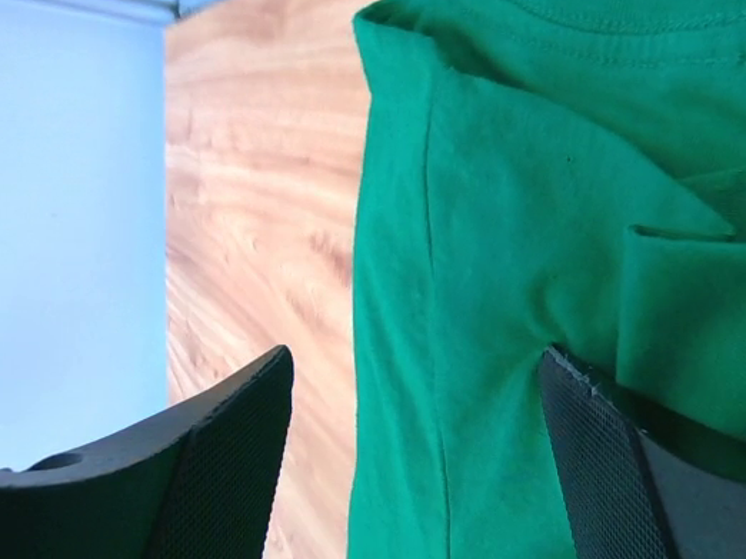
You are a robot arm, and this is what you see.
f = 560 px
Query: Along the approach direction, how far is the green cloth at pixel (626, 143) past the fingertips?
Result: 0.018 meters
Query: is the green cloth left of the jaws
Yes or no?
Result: no
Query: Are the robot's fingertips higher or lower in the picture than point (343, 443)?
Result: higher
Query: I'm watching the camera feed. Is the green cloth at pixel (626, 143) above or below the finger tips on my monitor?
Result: above
